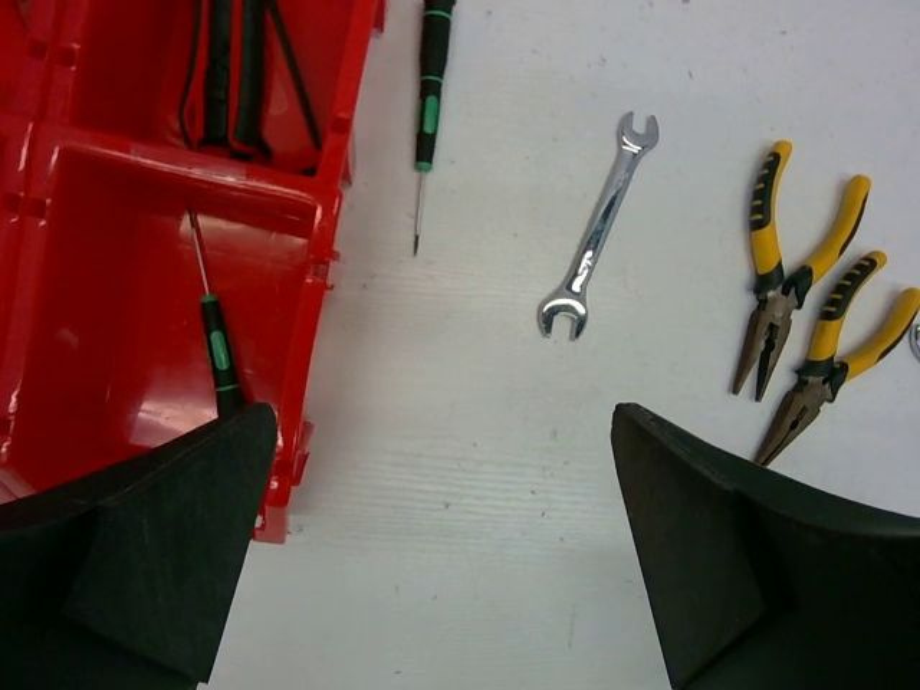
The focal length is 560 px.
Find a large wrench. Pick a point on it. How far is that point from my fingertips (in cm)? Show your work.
Where the fingertips would meet: at (441, 414), depth ≈ 14.9 cm
Large wrench: at (567, 301), depth ≈ 33.8 cm
Ahead = object depth - fingertip depth = 33.8 - 14.9 = 18.9 cm
Right of the fingertips ≈ 6.8 cm
Down from the fingertips ≈ -4.7 cm
Total distance = √(ahead² + right² + down²) = √(18.9² + 6.8² + (-4.7)²) = 20.6 cm
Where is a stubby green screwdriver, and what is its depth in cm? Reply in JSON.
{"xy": [439, 43], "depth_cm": 31.6}
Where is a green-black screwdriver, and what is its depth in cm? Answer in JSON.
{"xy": [227, 391], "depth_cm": 29.4}
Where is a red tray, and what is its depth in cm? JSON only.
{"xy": [104, 360], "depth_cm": 28.5}
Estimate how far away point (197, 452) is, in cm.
10.8
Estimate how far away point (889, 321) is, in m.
0.371
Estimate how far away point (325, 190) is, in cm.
23.7
